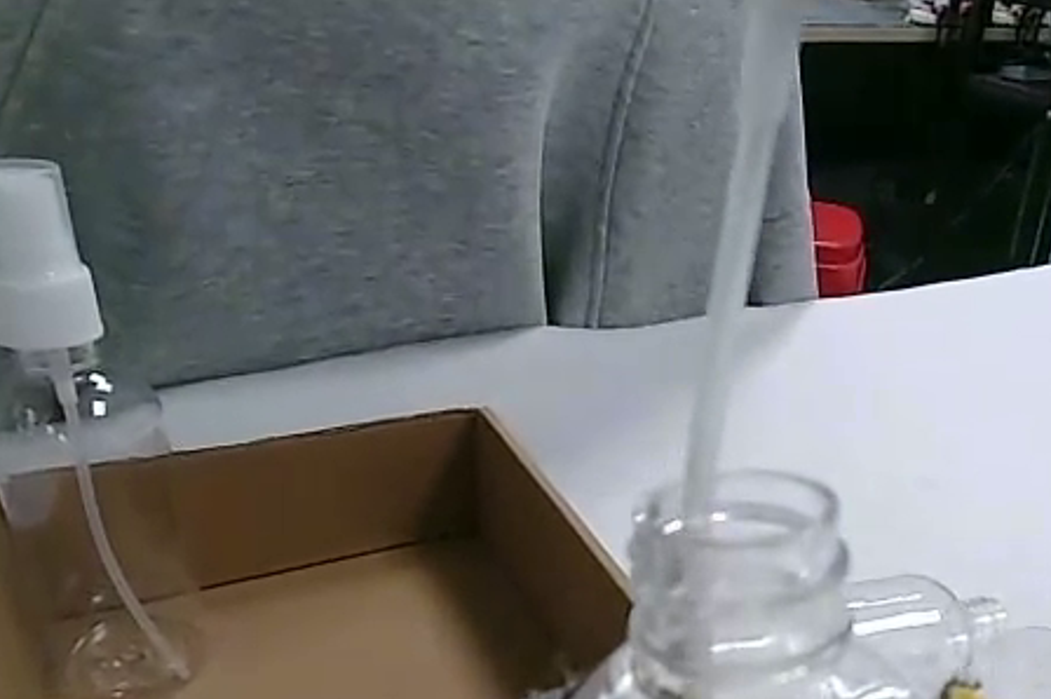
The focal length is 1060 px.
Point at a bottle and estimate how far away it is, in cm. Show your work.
Pixel: (92, 589)
Edge pixels: (6, 160), (139, 695)
Size in the image = √((139 − 6)² + (695 − 160)²) = 551 px
Real size ≈ 14.8 cm
Depth = focal length × real size ÷ size in the image = 1060 × 14.8 ÷ 551 = 28.5 cm
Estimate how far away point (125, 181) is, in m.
0.432
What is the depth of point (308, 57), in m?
0.446
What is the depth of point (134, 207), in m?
0.440
